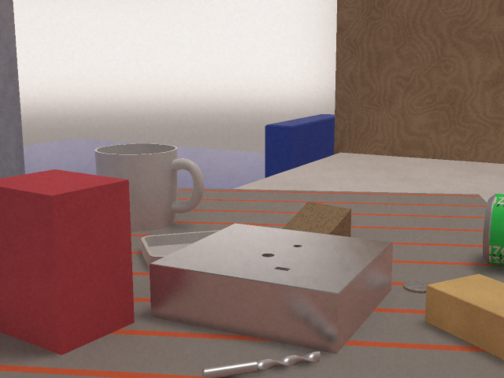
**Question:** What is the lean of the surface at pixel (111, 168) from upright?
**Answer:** 1 degree.

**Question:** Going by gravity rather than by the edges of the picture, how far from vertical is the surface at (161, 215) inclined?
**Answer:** 7 degrees.

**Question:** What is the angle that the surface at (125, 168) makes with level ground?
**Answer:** 89 degrees.

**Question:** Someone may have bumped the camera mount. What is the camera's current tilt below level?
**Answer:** 11 degrees.

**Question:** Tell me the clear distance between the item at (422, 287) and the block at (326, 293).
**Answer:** 1 centimeter.

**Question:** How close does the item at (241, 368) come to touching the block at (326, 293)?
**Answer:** 1 centimeter.

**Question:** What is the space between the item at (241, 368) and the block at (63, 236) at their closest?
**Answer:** 8 centimeters.

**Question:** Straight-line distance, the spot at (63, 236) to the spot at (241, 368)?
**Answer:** 11 centimeters.

